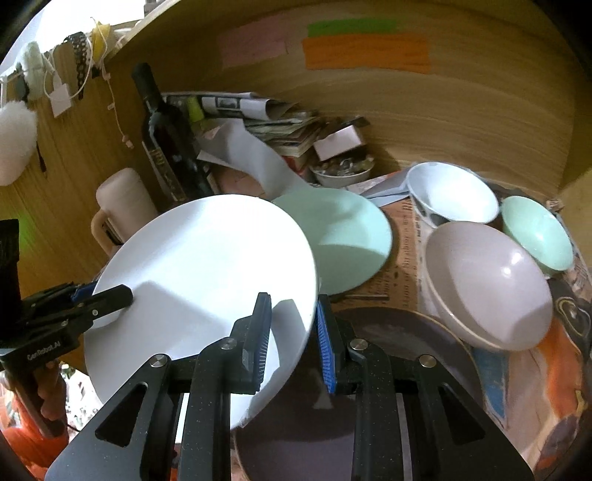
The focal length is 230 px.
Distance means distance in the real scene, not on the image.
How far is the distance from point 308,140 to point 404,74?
20.0 cm

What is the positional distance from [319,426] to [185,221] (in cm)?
20.9

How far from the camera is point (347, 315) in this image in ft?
0.59

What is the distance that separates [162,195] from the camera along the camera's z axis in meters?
0.39

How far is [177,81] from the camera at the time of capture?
344 mm

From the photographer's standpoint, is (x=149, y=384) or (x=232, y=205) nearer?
(x=149, y=384)

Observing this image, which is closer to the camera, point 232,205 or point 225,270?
point 225,270

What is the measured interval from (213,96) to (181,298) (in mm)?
292

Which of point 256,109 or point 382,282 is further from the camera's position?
point 256,109

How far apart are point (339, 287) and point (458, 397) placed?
179mm

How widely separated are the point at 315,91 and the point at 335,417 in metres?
0.45

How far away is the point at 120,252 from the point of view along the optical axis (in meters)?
0.18

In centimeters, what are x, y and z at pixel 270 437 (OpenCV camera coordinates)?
(-1.5, 15.3, 13.3)

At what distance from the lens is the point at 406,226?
0.927ft

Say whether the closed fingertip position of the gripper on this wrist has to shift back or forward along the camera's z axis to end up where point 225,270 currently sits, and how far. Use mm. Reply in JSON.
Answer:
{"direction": "forward", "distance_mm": 32}

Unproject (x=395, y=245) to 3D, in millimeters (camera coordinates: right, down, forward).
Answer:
(131, 1, 261)

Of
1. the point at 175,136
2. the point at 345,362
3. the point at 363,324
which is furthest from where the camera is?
the point at 175,136

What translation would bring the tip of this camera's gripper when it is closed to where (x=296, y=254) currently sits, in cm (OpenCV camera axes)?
(0.3, -3.1, 0.9)

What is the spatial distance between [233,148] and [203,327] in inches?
10.55

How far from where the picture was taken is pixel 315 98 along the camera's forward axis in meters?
0.35

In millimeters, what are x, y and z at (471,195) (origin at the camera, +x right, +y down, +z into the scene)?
(278, -75, 262)

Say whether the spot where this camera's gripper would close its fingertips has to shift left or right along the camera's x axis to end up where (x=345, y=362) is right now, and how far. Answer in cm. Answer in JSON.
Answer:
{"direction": "right", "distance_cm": 1.9}

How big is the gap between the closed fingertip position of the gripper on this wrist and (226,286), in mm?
51

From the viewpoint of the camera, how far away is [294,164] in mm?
342

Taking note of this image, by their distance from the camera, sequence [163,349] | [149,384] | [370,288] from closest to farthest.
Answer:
[149,384] < [163,349] < [370,288]

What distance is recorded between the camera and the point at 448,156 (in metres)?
0.31

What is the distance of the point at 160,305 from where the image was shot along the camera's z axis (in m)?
0.15
